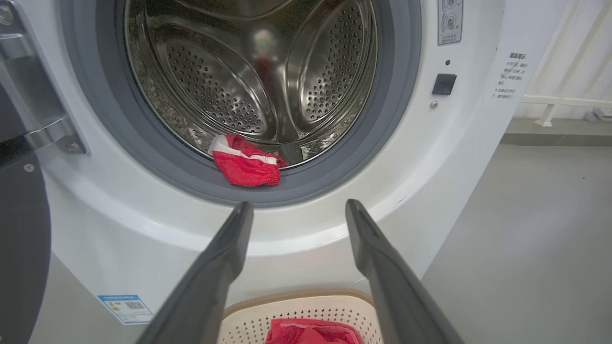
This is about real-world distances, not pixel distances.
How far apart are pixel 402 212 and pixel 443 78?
0.180 metres

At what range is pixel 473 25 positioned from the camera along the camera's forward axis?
8.40 inches

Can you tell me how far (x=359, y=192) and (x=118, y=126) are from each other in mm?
289

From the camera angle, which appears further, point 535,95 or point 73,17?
point 535,95

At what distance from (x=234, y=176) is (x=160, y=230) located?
12.0cm

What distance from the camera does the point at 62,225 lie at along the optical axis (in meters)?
0.272

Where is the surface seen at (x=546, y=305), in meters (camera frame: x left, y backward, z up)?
(-0.546, -0.494, -0.318)

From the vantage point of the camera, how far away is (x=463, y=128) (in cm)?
26.2

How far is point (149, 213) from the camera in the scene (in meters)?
0.293

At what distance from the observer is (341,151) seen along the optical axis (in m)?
0.301

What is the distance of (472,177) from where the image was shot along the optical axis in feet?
0.998

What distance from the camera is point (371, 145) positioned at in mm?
277

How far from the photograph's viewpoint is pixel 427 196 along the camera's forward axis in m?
0.314

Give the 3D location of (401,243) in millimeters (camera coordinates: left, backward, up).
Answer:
(-153, -368, -124)

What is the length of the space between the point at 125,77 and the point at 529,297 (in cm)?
85.0

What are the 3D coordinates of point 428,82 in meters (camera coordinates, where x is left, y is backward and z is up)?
(-0.130, -0.243, 0.089)

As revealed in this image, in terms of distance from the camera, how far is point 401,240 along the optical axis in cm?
36.2

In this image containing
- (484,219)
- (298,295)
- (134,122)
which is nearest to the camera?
(134,122)

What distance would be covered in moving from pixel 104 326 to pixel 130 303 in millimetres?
143

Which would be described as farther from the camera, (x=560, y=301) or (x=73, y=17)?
(x=560, y=301)

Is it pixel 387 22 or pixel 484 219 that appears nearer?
pixel 387 22

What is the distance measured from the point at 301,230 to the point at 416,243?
0.190m

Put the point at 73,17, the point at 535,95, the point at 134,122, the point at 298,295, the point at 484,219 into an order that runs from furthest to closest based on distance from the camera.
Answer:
the point at 535,95 > the point at 484,219 > the point at 298,295 > the point at 134,122 > the point at 73,17
